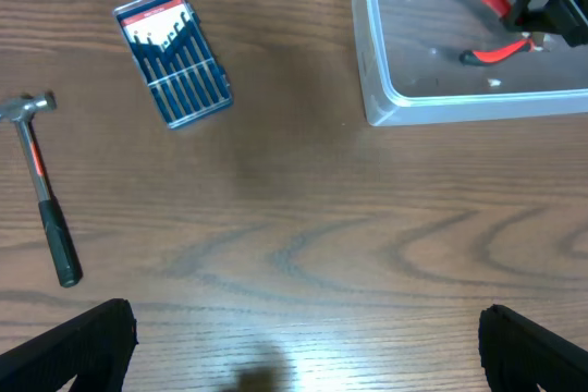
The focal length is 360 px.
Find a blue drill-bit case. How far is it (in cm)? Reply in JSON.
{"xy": [183, 74], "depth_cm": 34.6}
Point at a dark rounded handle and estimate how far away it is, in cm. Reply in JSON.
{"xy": [70, 273], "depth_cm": 31.7}
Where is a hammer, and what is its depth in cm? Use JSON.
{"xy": [16, 110], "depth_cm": 33.0}
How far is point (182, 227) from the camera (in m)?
0.340
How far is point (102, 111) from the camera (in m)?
0.344
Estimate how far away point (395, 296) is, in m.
0.354
